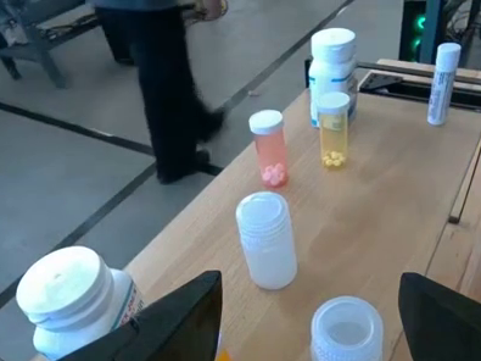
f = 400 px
alignment offset from the gripper's centerline to the white bottle @ (x=78, y=298) - 101 millimeters left / 36 millimeters down.
depth reading for the orange-pink bottle @ (x=264, y=121) - 307 millimeters.
lateral correction for the orange-pink bottle @ (x=264, y=121) - 25 millimeters left.
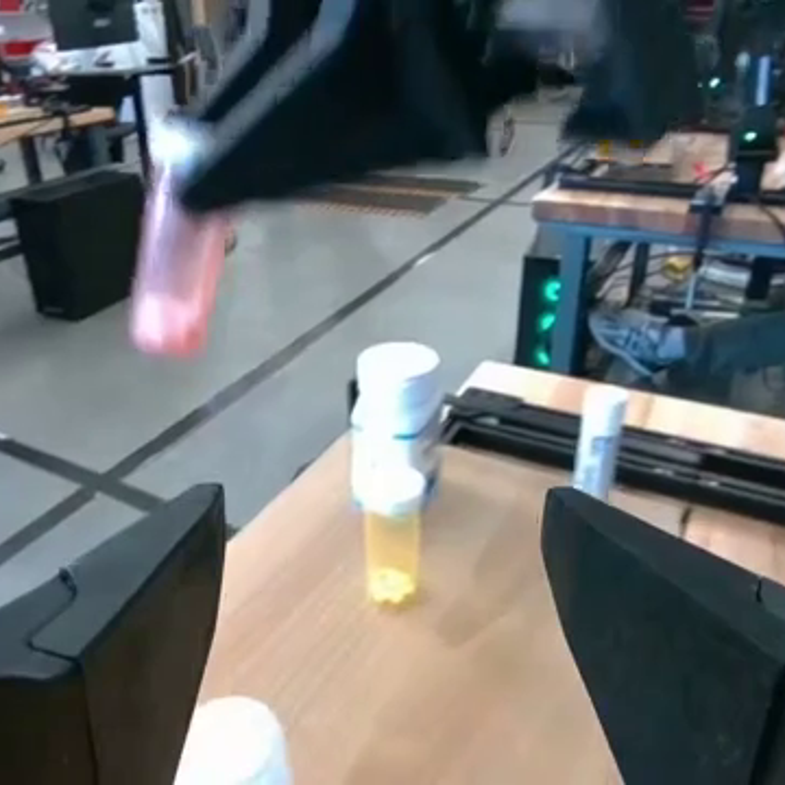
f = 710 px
alignment offset from the gripper's centerline to the pink bottle @ (x=182, y=236) - 55 millimeters left / 30 millimeters up.
depth reading for the pink bottle @ (x=182, y=236) - 205 millimeters.
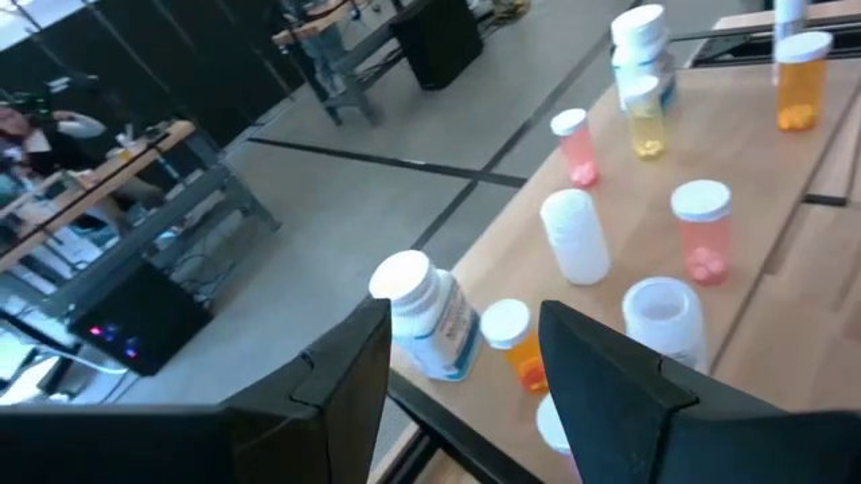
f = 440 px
alignment offset from the gripper's centerline to the orange vial @ (x=509, y=335) - 28 millimeters right / 62 millimeters down.
depth reading for the orange vial @ (x=509, y=335) - 220 millimeters.
